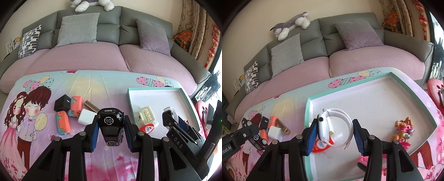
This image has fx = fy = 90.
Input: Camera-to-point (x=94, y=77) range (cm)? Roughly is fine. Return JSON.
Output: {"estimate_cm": 35}
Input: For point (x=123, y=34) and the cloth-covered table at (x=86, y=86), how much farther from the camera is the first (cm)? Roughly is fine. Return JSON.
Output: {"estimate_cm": 43}
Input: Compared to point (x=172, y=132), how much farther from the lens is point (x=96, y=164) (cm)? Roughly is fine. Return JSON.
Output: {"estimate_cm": 6}
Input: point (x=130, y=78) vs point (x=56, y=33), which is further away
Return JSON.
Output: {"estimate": "point (x=56, y=33)"}
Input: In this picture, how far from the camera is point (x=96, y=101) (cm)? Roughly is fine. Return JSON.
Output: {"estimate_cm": 28}
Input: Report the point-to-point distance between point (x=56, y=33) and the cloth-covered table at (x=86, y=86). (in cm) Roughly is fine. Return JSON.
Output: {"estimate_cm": 94}
